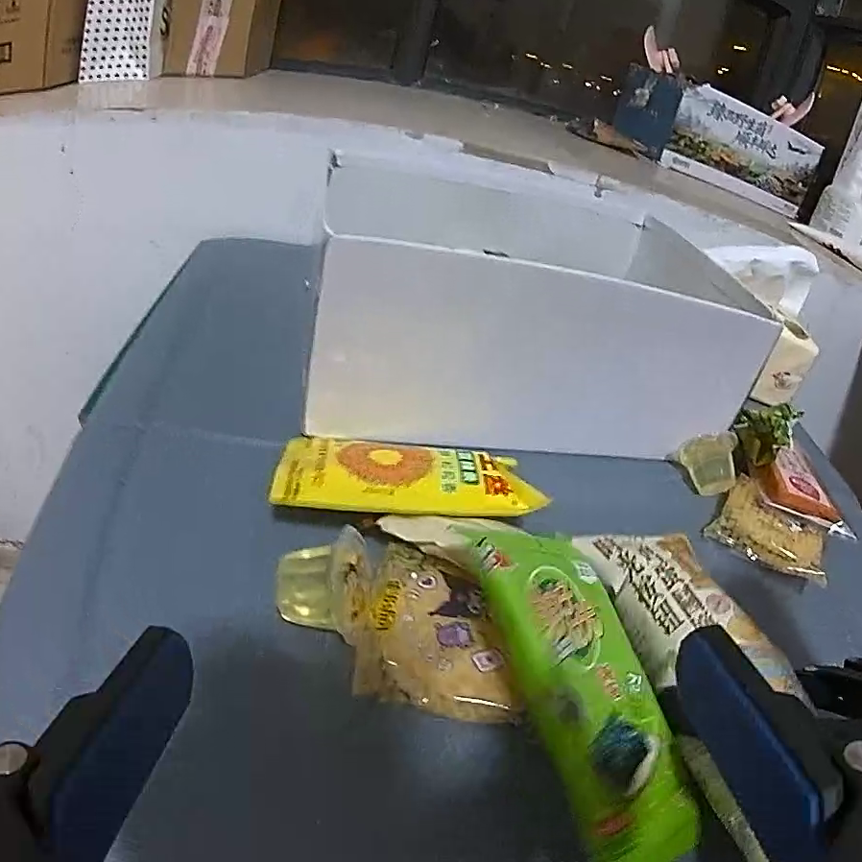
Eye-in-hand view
If a gripper is opened to exactly fit the white box seen at (441, 338) and then used on the yellow snack packet seen at (323, 472), would the opening be too wide or too narrow? Too wide
Held up at the same distance, which would hide a smaller area of the wall behind it, the yellow snack packet seen at (323, 472) or the white box seen at (441, 338)? The yellow snack packet
